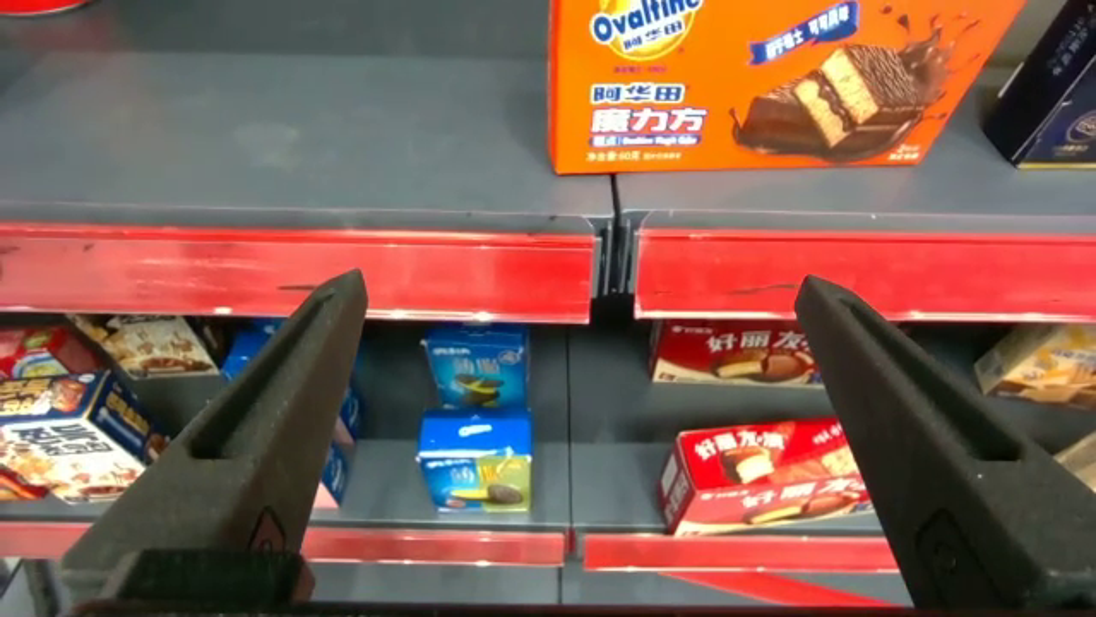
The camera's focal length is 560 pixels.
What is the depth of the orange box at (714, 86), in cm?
23.6
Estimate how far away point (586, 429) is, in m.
0.612
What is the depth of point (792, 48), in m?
0.218
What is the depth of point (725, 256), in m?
0.242
